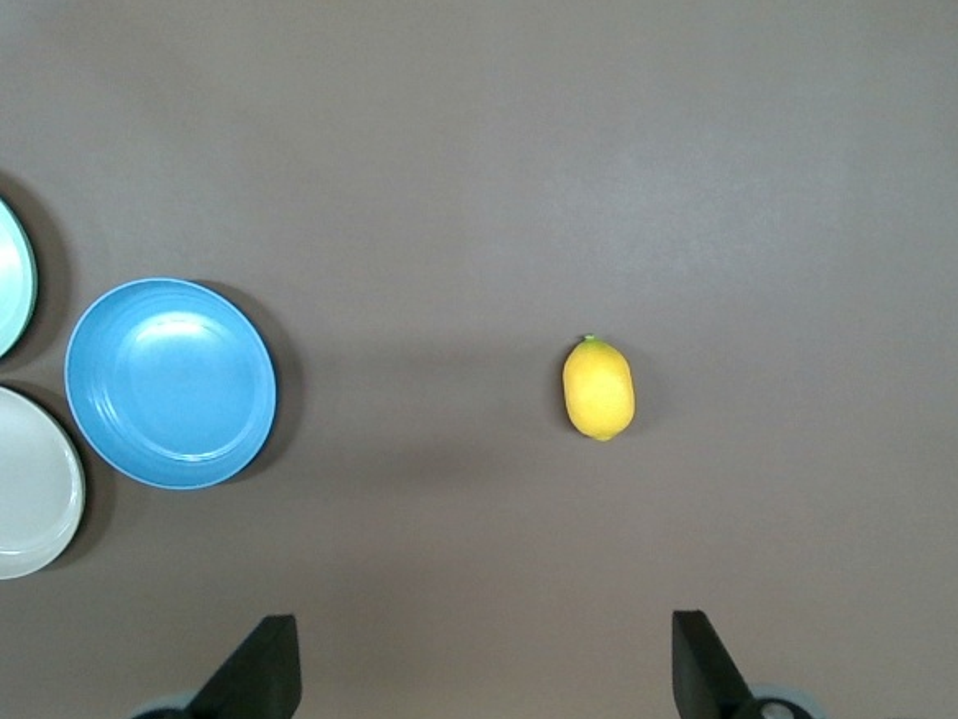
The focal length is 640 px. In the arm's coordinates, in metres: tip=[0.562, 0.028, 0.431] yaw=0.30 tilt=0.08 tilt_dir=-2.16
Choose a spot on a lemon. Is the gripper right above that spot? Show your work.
Lemon: at (596, 375)
Where the gripper would land: (541, 377)
Gap right in the picture ≈ 0.048 m
Gap up in the picture ≈ 0.009 m
Picture right, in the arm's axes = (cos(yaw), sin(yaw)) = (cos(0.30), sin(0.30)) = (0.955, 0.296)
Picture up, in the arm's axes = (-sin(yaw), cos(yaw)) = (-0.296, 0.955)
Move = gap right * picture right + gap up * picture up = 0.048 * (0.955, 0.296) + 0.009 * (-0.296, 0.955) = (0.043, 0.023) m
Target = tip + move = (0.562, 0.028) + (0.043, 0.023) = (0.605, 0.051) m
Length of the move = sqrt(0.043^2 + 0.023^2) = 0.049 m
Lined up (within 0.02 m)? 0.049 >= 0.02, so no
